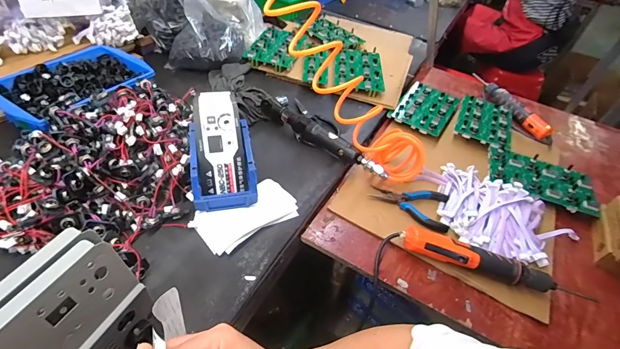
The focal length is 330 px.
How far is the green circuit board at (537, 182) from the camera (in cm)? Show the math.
Edges: (489, 163), (599, 202)
Physical span across the view ≈ 25.3 cm
Span in pixels = sqrt((599 - 489)^2 + (202 - 163)^2) = 117 px
Depth = focal length * physical span / span in pixels = 330 * 25.3 / 117 = 71.4 cm
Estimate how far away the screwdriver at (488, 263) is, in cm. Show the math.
Edges: (402, 234), (596, 301)
Physical span across the view ≈ 33.0 cm
Span in pixels = sqrt((596 - 402)^2 + (301 - 234)^2) = 205 px
Depth = focal length * physical span / span in pixels = 330 * 33.0 / 205 = 53.1 cm
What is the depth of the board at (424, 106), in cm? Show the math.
Edges: (402, 98), (450, 120)
Physical span across the view ≈ 13.7 cm
Span in pixels = sqrt((450 - 402)^2 + (120 - 98)^2) = 53 px
Depth = focal length * physical span / span in pixels = 330 * 13.7 / 53 = 85.3 cm
